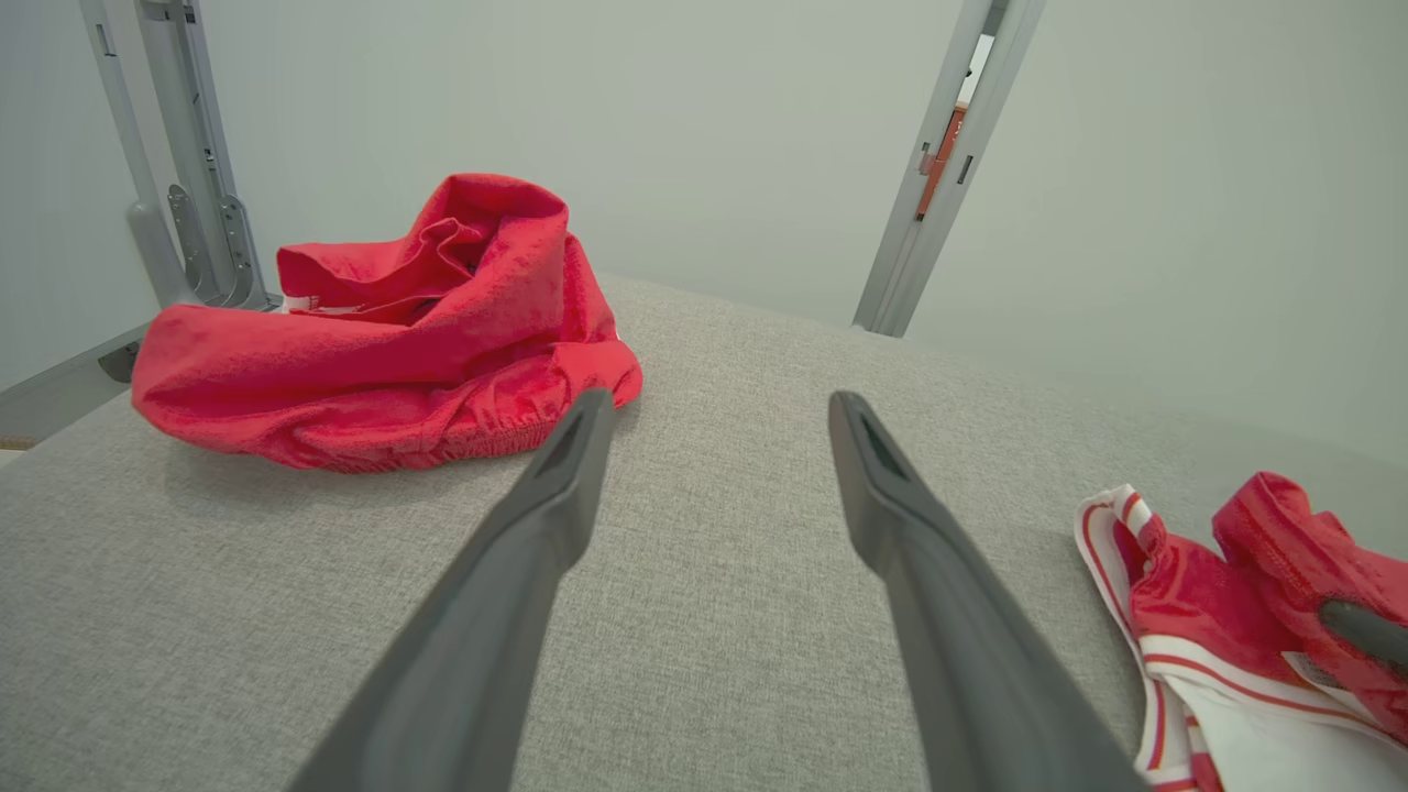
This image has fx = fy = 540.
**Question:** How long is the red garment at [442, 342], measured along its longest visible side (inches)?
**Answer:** Roughly 7.7 in at its longest.

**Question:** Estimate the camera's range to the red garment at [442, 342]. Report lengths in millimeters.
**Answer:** I'd say 230 mm.

